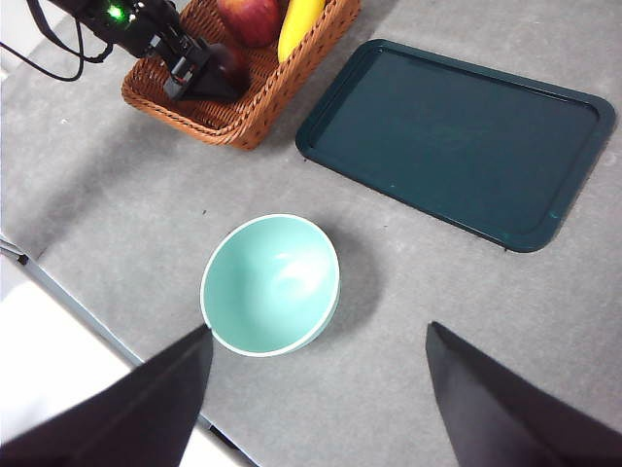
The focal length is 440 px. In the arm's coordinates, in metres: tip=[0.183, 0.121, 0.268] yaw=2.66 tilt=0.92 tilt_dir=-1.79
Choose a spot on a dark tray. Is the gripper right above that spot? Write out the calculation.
Dark tray: at (489, 150)
Spot straight below the gripper: (423, 426)
Error right in the image ≈ 0.084 m
Error up in the image ≈ 0.229 m
Image right, in the arm's axes = (cos(yaw), sin(yaw)) = (cos(2.66), sin(2.66)) = (-0.886, 0.463)
Image up, in the arm's axes = (-sin(yaw), cos(yaw)) = (-0.463, -0.886)
Move = error right * image right + error up * image up = 0.084 * (-0.886, 0.463) + 0.229 * (-0.463, -0.886) = (-0.180, -0.164) m
New position = tip + move = (0.183, 0.121) + (-0.180, -0.164) = (0.003, -0.043) m
Length of the move = sqrt((-0.180)^2 + (-0.164)^2) = 0.244 m
Lined up (within 0.02 m)? 0.244 >= 0.02, so no
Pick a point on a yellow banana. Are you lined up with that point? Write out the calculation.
Yellow banana: at (290, 31)
Spot straight below the gripper: (423, 426)
Error right in the image ≈ -0.092 m
Error up in the image ≈ 0.384 m
Image right, in the arm's axes = (cos(yaw), sin(yaw)) = (cos(2.66), sin(2.66)) = (-0.886, 0.463)
Image up, in the arm's axes = (-sin(yaw), cos(yaw)) = (-0.463, -0.886)
Move = error right * image right + error up * image up = -0.092 * (-0.886, 0.463) + 0.384 * (-0.463, -0.886) = (-0.096, -0.383) m
New position = tip + move = (0.183, 0.121) + (-0.096, -0.383) = (0.087, -0.262) m
Length of the move = sqrt((-0.096)^2 + (-0.383)^2) = 0.395 m
Lined up (within 0.02 m)? 0.395 >= 0.02, so no
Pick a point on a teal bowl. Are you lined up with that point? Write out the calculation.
Teal bowl: at (270, 277)
Spot straight below the gripper: (423, 426)
Error right in the image ≈ -0.125 m
Error up in the image ≈ 0.127 m
Image right, in the arm's axes = (cos(yaw), sin(yaw)) = (cos(2.66), sin(2.66)) = (-0.886, 0.463)
Image up, in the arm's axes = (-sin(yaw), cos(yaw)) = (-0.463, -0.886)
Move = error right * image right + error up * image up = -0.125 * (-0.886, 0.463) + 0.127 * (-0.463, -0.886) = (0.052, -0.170) m
New position = tip + move = (0.183, 0.121) + (0.052, -0.170) = (0.235, -0.049) m
Length of the move = sqrt(0.052^2 + (-0.170)^2) = 0.178 m
Lined up (within 0.02 m)? 0.178 >= 0.02, so no
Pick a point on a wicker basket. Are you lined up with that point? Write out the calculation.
Wicker basket: at (240, 124)
Spot straight below the gripper: (423, 426)
Error right in the image ≈ -0.139 m
Error up in the image ≈ 0.266 m
Image right, in the arm's axes = (cos(yaw), sin(yaw)) = (cos(2.66), sin(2.66)) = (-0.886, 0.463)
Image up, in the arm's axes = (-sin(yaw), cos(yaw)) = (-0.463, -0.886)
Move = error right * image right + error up * image up = -0.139 * (-0.886, 0.463) + 0.266 * (-0.463, -0.886) = (0.000, -0.300) m
New position = tip + move = (0.183, 0.121) + (0.000, -0.300) = (0.183, -0.179) m
Length of the move = sqrt(0.000^2 + (-0.300)^2) = 0.300 m
Lined up (within 0.02 m)? 0.300 >= 0.02, so no
